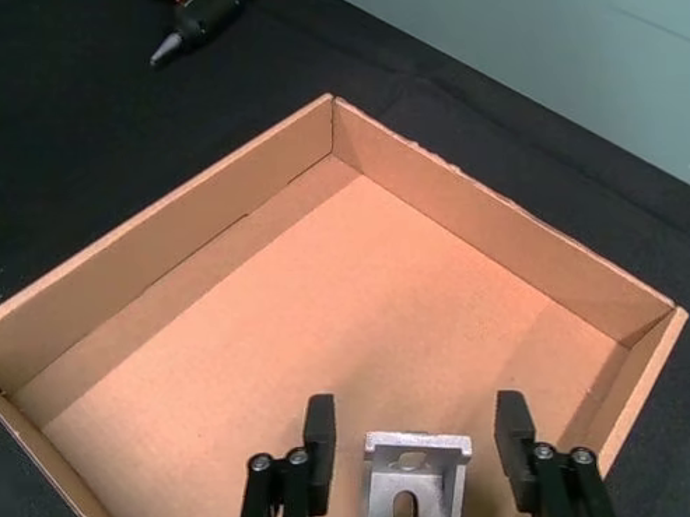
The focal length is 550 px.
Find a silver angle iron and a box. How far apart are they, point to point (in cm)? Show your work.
Silver angle iron: pixel (416, 488), depth ≈ 20.2 cm
Box: pixel (489, 222), depth ≈ 27.1 cm
Gap across the image ≈ 10.7 cm
Depth gap = 27.1 - 20.2 = 6.9 cm
Straight-line distance = sqrt(gap across the image^2 + depth gap^2) = sqrt(10.7^2 + 6.9^2) = 12.7 cm
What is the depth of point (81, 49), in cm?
36.3
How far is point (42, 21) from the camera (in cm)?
37.9
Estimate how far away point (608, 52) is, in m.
0.592
